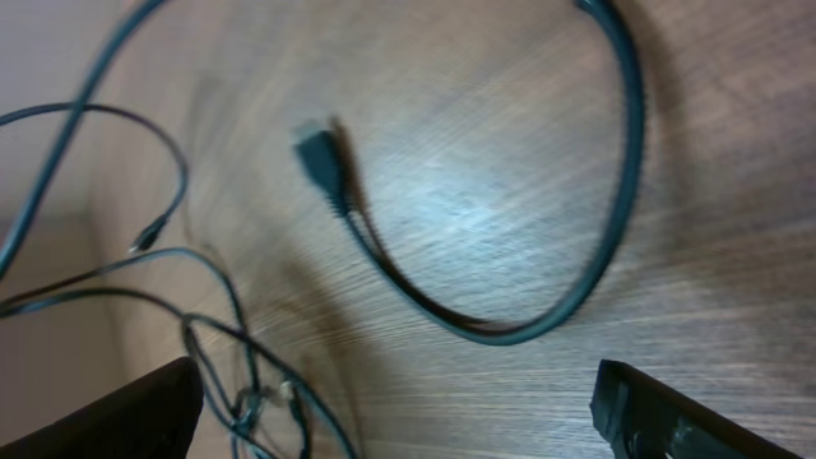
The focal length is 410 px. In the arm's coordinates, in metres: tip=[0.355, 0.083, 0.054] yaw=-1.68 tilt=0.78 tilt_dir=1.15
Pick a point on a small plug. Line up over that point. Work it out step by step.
Small plug: pixel (319, 145)
Where the gripper would land: (539, 300)
Offset right in the image ≈ -0.118 m
Offset up in the image ≈ 0.051 m
Image right, in the arm's axes = (cos(yaw), sin(yaw)) = (cos(-1.68), sin(-1.68)) = (-0.109, -0.994)
Image up, in the arm's axes = (-sin(yaw), cos(yaw)) = (0.994, -0.109)
Move = offset right * image right + offset up * image up = -0.118 * (-0.109, -0.994) + 0.051 * (0.994, -0.109) = (0.064, 0.112) m
Target = tip + move = (0.355, 0.083) + (0.064, 0.112) = (0.419, 0.195) m
Length of the move = sqrt(0.064^2 + 0.112^2) = 0.129 m
Already lined up (within 0.02 m)? 0.129 >= 0.02, so no
